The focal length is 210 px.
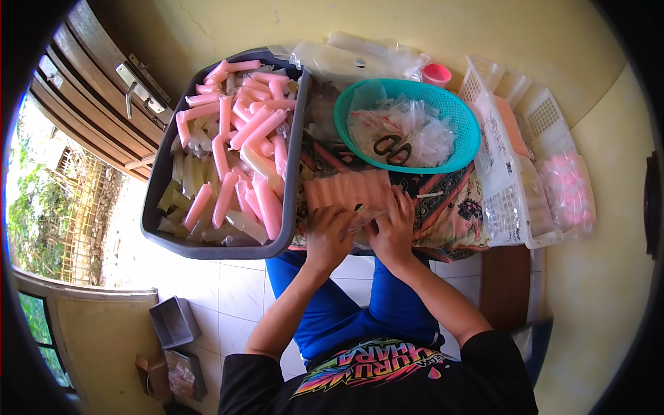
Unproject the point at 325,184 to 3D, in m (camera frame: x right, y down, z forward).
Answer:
(-0.022, -0.044, 0.445)

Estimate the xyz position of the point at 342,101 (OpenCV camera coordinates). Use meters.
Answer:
(0.015, -0.216, 0.408)

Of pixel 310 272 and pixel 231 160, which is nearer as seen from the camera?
pixel 310 272

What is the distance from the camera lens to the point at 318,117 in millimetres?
480

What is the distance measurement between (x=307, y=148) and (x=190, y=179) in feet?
0.916

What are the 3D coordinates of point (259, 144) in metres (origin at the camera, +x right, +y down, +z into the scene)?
(-0.156, -0.125, 0.407)

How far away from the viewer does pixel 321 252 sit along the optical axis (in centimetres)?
36.8

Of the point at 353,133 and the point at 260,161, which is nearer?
the point at 260,161

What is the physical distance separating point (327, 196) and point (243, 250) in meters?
0.208

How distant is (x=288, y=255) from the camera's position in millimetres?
592

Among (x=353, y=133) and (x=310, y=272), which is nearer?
(x=310, y=272)

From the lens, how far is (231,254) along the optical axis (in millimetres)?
286

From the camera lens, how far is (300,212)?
1.467 feet

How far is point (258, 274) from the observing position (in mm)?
1087

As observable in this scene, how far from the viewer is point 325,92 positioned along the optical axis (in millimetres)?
503

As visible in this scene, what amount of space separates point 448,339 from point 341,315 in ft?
1.044

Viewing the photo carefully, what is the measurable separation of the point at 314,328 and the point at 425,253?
348 mm

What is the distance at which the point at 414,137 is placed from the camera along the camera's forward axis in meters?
0.440

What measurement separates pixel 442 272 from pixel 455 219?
79.4 cm

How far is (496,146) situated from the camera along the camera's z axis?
0.341 meters

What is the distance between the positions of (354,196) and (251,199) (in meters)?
0.202
